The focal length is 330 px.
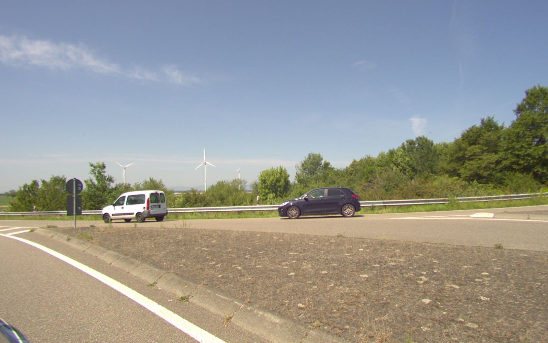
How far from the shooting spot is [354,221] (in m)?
12.3

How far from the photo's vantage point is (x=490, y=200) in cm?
1873

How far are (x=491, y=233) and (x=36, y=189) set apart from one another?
49565 millimetres

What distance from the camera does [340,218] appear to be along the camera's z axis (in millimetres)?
14789

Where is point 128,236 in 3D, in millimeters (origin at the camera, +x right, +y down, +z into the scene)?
(-4044, 1764, 9241)

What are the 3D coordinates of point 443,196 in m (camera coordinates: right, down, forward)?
(11.13, 1.62, 21.21)

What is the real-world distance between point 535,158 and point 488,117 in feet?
21.6

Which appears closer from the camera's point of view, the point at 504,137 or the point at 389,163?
the point at 504,137

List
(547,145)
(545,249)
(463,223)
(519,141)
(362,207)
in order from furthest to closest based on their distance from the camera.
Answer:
(519,141) → (547,145) → (362,207) → (463,223) → (545,249)

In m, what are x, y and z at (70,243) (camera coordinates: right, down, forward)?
(-5.56, 1.92, 9.14)

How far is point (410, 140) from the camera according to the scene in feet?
248

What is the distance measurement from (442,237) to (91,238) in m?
9.08

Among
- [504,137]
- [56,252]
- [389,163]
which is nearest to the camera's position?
[56,252]

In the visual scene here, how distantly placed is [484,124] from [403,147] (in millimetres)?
44143

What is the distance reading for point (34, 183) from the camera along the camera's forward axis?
42.7m

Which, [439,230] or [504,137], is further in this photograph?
[504,137]

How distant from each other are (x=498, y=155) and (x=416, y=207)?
16617 mm

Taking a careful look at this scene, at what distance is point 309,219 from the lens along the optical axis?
14.6m

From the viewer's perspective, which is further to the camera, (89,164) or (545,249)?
(89,164)

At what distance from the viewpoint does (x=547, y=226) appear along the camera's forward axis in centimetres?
893

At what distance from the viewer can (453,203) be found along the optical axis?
1827 cm

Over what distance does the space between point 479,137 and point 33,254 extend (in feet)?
120

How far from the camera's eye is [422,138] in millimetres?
74272
